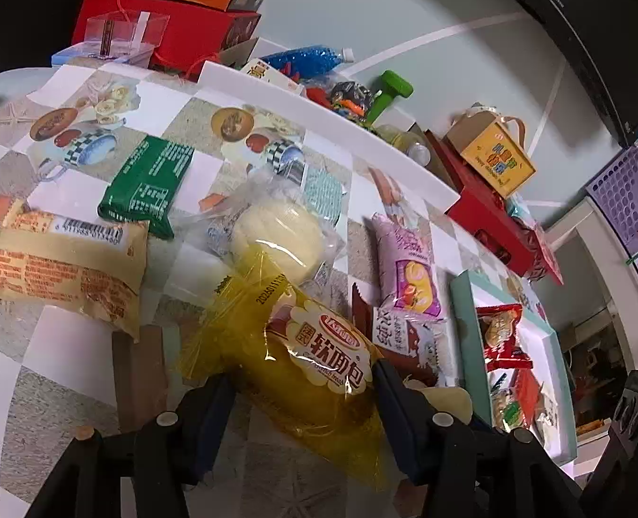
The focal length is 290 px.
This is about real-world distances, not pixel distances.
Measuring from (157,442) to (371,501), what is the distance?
140 millimetres

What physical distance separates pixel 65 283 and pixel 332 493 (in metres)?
0.169

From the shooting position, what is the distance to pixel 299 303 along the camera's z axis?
106mm

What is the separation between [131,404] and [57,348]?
0.047 meters

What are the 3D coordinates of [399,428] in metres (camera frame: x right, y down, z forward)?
(0.026, 0.052, 0.076)

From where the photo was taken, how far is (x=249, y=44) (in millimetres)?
438

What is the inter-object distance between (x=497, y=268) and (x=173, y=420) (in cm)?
50.3

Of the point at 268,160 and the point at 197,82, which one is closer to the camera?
the point at 268,160

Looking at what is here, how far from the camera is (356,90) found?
19.72 inches

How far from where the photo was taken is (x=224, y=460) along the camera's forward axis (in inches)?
4.23

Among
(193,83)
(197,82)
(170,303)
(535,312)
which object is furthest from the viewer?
(535,312)

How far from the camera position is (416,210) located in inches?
13.52

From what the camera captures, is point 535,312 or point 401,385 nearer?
point 401,385

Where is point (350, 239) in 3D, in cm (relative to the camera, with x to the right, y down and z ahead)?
(2.7, -1.7, 25.5)

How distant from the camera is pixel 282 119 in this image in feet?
0.937

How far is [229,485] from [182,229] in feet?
0.493

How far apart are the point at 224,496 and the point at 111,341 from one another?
9.3 centimetres

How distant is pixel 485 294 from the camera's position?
0.316 meters

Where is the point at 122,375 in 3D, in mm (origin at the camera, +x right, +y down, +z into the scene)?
(-91, 52, 105)

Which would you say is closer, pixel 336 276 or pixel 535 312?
pixel 336 276

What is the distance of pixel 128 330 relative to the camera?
105mm

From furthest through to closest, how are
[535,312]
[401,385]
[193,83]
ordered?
[535,312], [193,83], [401,385]

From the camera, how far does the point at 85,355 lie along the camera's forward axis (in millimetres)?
99
